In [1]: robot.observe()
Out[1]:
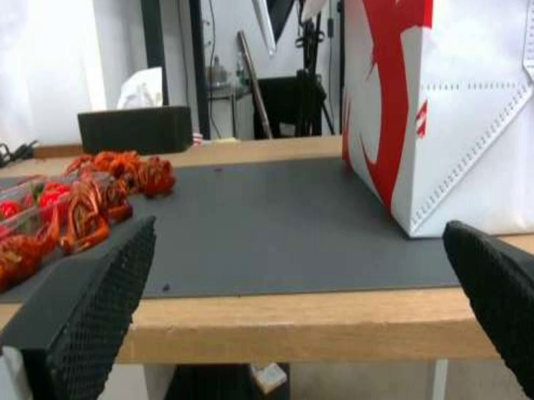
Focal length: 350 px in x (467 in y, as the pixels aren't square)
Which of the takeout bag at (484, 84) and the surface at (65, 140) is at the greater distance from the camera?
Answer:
That would be the surface at (65, 140).
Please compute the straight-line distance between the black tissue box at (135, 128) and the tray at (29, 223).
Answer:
470 mm or so.
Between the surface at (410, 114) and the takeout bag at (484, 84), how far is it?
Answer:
It comes to 58 mm.
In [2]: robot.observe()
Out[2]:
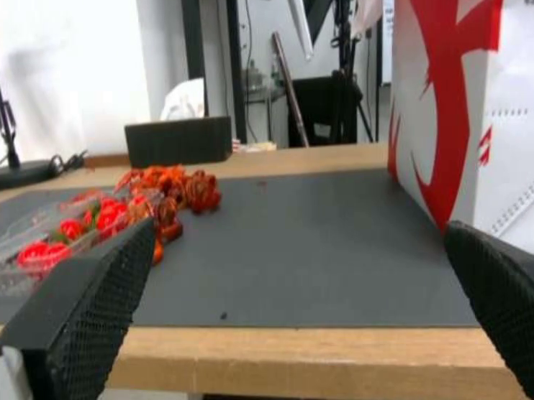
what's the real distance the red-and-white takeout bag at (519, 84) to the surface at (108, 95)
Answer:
Close to 864 mm.
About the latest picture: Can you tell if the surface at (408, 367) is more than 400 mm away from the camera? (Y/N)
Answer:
N
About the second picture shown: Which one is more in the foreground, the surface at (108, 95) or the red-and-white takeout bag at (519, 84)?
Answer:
the red-and-white takeout bag at (519, 84)
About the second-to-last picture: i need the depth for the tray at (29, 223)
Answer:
328 mm.
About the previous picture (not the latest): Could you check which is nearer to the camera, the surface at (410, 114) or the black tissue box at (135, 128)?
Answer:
The closer one is the surface at (410, 114).
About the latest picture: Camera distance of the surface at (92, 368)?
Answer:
It's 79 mm away.
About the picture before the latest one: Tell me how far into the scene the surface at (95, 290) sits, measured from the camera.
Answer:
The depth is 82 mm.
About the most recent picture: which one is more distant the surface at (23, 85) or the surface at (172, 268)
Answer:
It would be the surface at (23, 85).
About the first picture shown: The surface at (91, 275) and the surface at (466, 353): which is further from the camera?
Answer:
The farther one is the surface at (466, 353).
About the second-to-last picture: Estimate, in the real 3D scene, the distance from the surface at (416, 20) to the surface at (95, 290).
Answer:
Roughly 277 mm in a straight line.
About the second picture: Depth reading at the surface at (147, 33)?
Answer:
Estimated at 887 mm.
